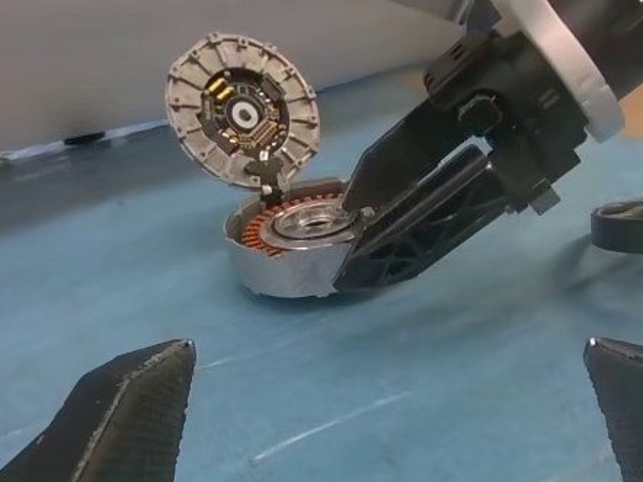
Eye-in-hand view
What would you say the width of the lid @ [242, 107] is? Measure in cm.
8.8 cm
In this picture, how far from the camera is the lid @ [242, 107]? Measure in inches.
12.6 in
